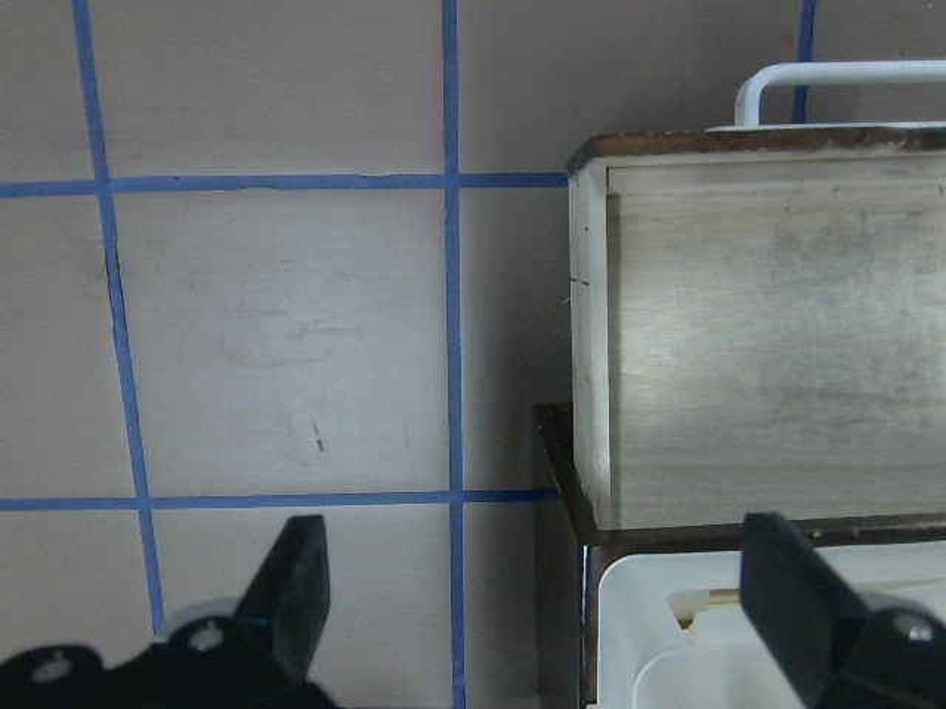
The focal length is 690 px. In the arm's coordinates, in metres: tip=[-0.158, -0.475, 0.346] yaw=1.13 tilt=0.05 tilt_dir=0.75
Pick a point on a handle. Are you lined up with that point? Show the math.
Handle: at (911, 73)
Going straight down, the gripper lands at: (491, 301)
Offset right in the image: about 0.215 m
Offset up in the image: about 0.130 m
Image right, in the arm's axes = (cos(yaw), sin(yaw)) = (cos(1.13), sin(1.13)) = (0.427, 0.904)
Image up, in the arm's axes = (-sin(yaw), cos(yaw)) = (-0.904, 0.427)
Move = offset right * image right + offset up * image up = 0.215 * (0.427, 0.904) + 0.130 * (-0.904, 0.427) = (-0.026, 0.250) m
Goal = tip + move = (-0.158, -0.475) + (-0.026, 0.250) = (-0.184, -0.225) m
Distance to move = sqrt((-0.026)^2 + 0.250^2) = 0.251 m
Lined up (within 0.02 m)? 0.251 >= 0.02, so no
